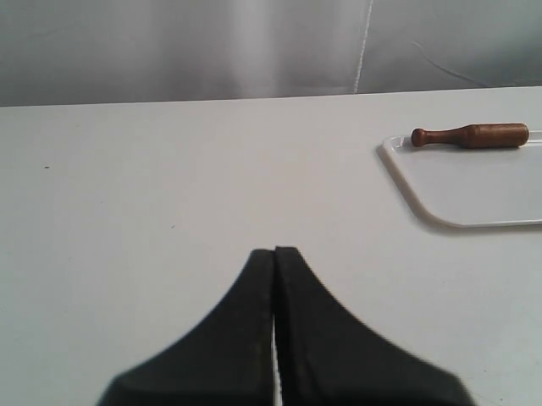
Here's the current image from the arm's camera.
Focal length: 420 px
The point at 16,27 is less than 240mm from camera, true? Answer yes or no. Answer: no
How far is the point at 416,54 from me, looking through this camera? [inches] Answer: 27.4in
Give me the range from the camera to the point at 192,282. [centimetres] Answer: 35.8cm
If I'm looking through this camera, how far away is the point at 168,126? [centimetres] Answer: 57.7cm
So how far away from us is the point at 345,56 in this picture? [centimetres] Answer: 66.6cm
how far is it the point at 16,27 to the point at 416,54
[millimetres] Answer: 610mm
